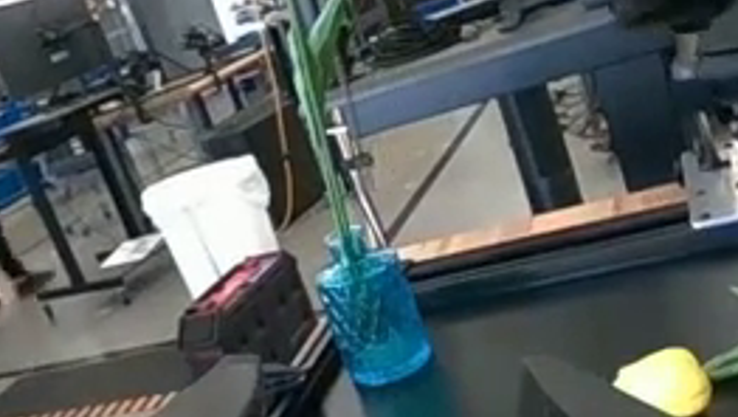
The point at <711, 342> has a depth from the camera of 21.9 in.
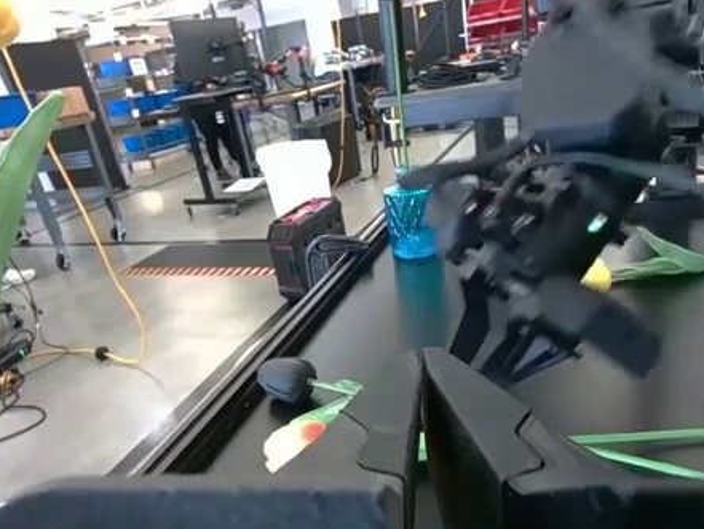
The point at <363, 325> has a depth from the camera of 19.9 in.
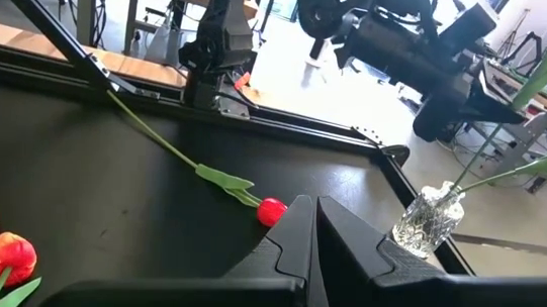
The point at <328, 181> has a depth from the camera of 20.9 in.
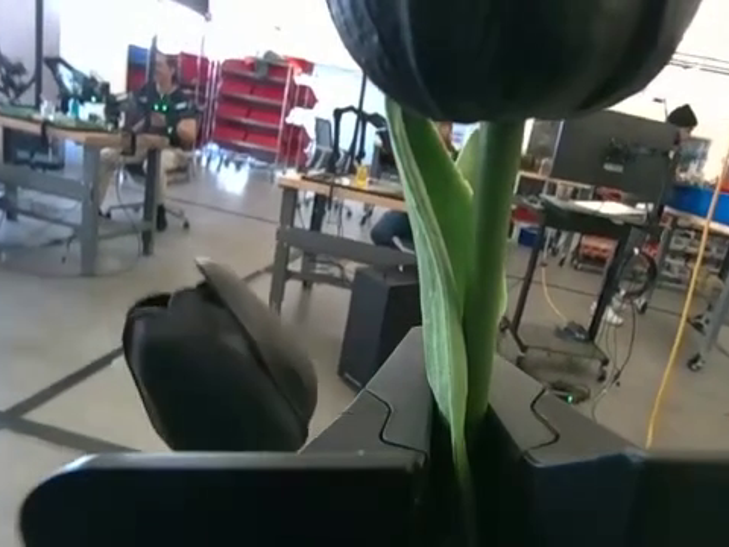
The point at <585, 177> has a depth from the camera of 102.6 in.
